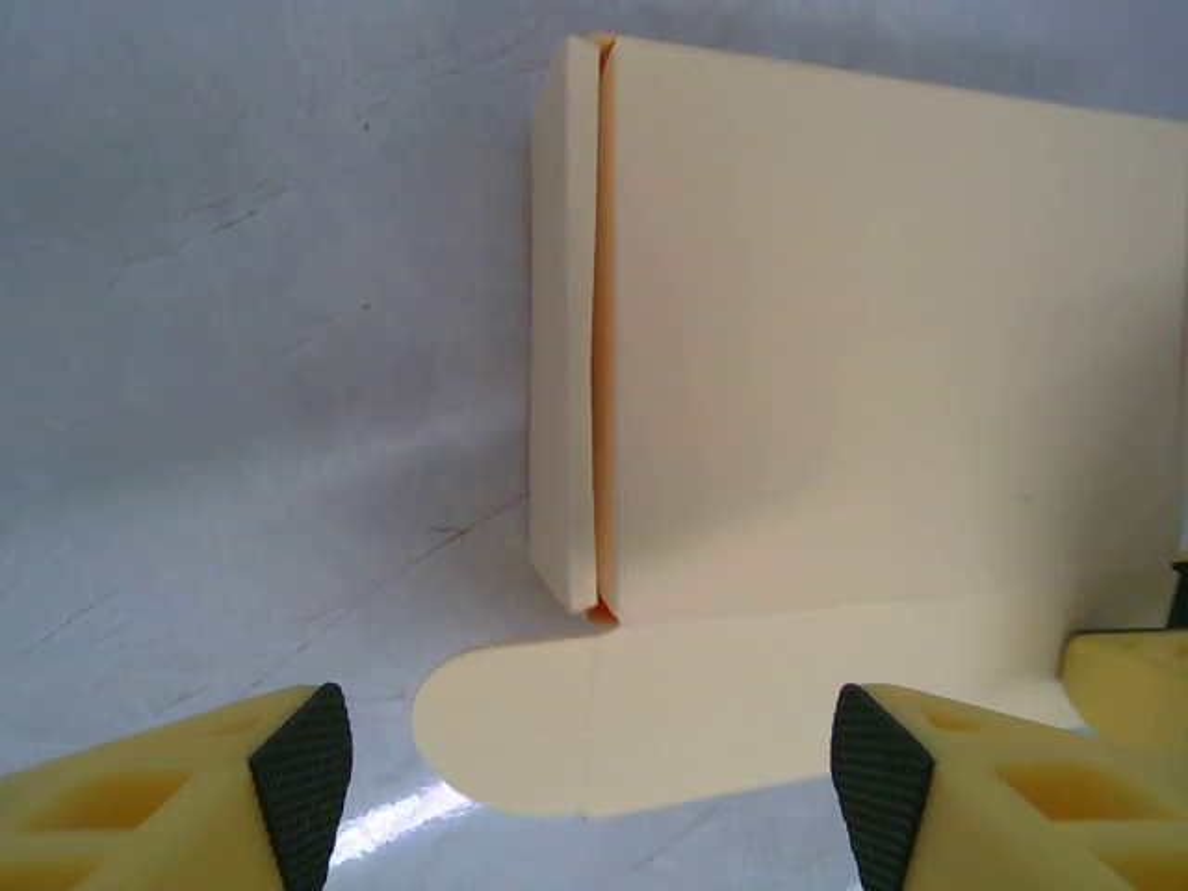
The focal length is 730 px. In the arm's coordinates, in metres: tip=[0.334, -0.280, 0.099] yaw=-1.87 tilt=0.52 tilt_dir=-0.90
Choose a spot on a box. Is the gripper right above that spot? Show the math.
Box: at (856, 353)
Spot straight below the gripper: (481, 589)
Offset right in the picture ≈ 0.066 m
Offset up in the picture ≈ 0.052 m
Picture right, in the arm's axes = (cos(yaw), sin(yaw)) = (cos(-1.87), sin(-1.87)) = (-0.295, -0.956)
Picture up, in the arm's axes = (-sin(yaw), cos(yaw)) = (0.956, -0.295)
Move = offset right × picture right + offset up × picture up = 0.066 × (-0.295, -0.956) + 0.052 × (0.956, -0.295) = (0.030, -0.078) m
Target = tip + move = (0.334, -0.280) + (0.030, -0.078) = (0.364, -0.358) m
Length of the move = √(0.030² + (-0.078)²) = 0.084 m
Lined up (within 0.02 m)? 0.084 ≥ 0.02, so no
